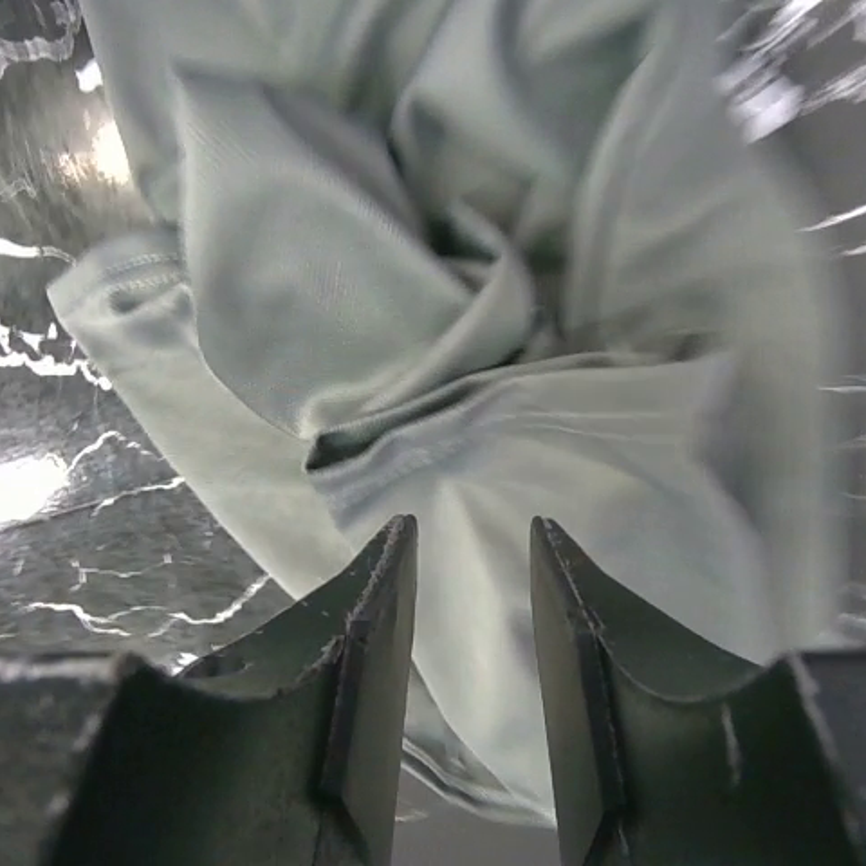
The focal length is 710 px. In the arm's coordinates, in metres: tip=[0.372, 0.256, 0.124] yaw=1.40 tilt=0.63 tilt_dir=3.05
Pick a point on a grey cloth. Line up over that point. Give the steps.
Grey cloth: pixel (498, 284)
Spot straight below the gripper: (484, 465)
Error right in the picture ≈ 0.005 m
Error up in the picture ≈ 0.050 m
Picture right, in the arm's axes = (cos(yaw), sin(yaw)) = (cos(1.40), sin(1.40)) = (0.170, 0.985)
Picture up, in the arm's axes = (-sin(yaw), cos(yaw)) = (-0.985, 0.170)
Move = error right × picture right + error up × picture up = 0.005 × (0.170, 0.985) + 0.050 × (-0.985, 0.170) = (-0.048, 0.013) m
Target = tip + move = (0.372, 0.256) + (-0.048, 0.013) = (0.324, 0.269) m
Distance to move = √((-0.048)² + 0.013²) = 0.050 m
Lined up to begin with (within 0.02 m)? 0.050 ≥ 0.02, so no
